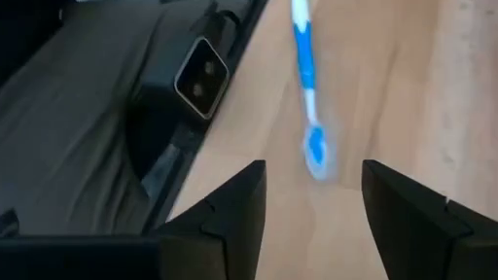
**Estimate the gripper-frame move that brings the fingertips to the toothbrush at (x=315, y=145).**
right: 9 mm; down: 29 mm; forward: 81 mm

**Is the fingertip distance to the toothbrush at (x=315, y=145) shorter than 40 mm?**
no

